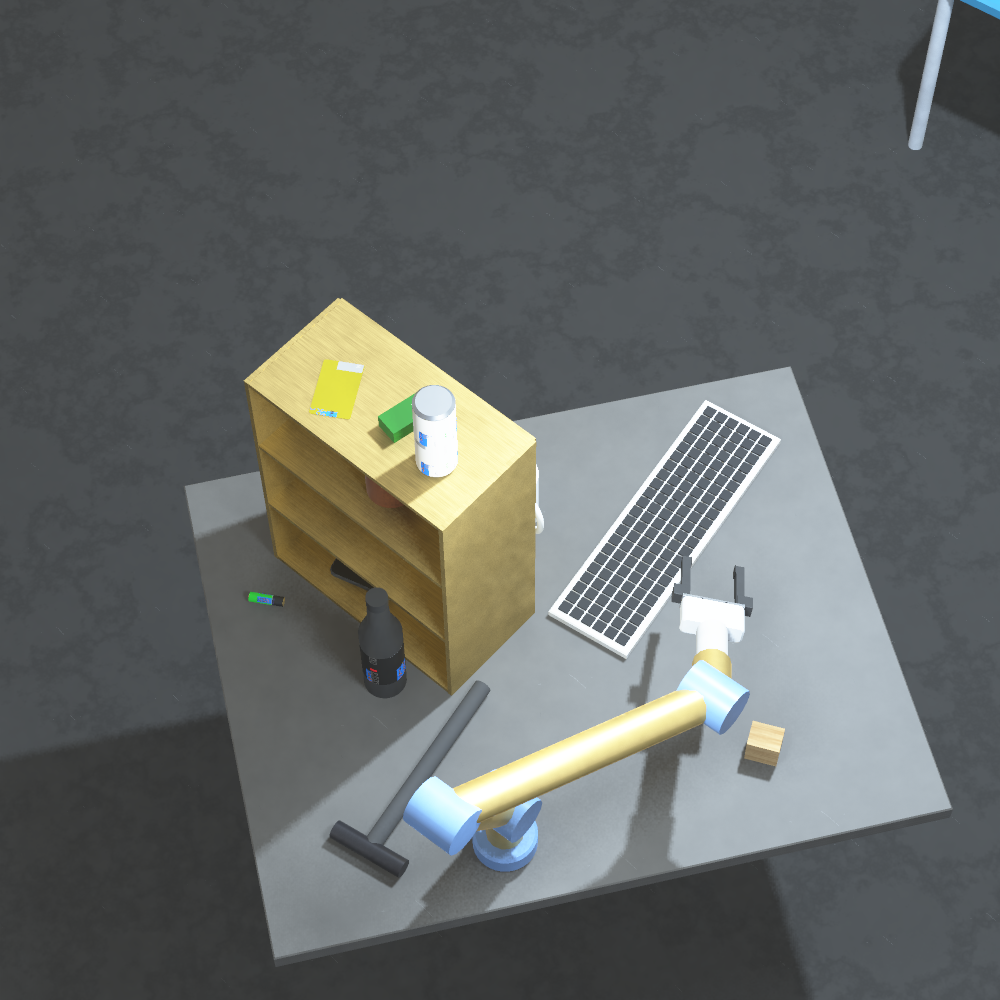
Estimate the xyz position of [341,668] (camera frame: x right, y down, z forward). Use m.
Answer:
(-0.222, 0.236, 3.290)

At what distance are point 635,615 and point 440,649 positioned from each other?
27.9 cm

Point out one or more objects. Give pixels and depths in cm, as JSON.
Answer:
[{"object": "can", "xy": [435, 430], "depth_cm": 284.1}, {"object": "block", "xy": [764, 743], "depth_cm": 317.4}]

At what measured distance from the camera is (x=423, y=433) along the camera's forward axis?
2.853m

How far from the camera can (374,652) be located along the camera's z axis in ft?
10.345

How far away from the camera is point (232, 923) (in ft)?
12.349

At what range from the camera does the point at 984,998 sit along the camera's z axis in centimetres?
368.7

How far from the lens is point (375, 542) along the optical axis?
10.573ft

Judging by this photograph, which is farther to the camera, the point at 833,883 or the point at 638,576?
the point at 833,883

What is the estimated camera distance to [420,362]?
302.9 cm

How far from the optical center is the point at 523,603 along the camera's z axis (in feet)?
10.746

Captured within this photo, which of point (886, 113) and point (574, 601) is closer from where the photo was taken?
point (574, 601)

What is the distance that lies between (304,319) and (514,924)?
1.267m

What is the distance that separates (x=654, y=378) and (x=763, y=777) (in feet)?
4.205

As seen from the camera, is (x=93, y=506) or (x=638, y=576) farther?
(x=93, y=506)

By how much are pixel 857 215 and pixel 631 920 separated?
1.519 m

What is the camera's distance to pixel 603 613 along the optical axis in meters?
3.314

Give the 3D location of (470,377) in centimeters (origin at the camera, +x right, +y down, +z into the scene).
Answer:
(-5.4, -22.6, 432.9)
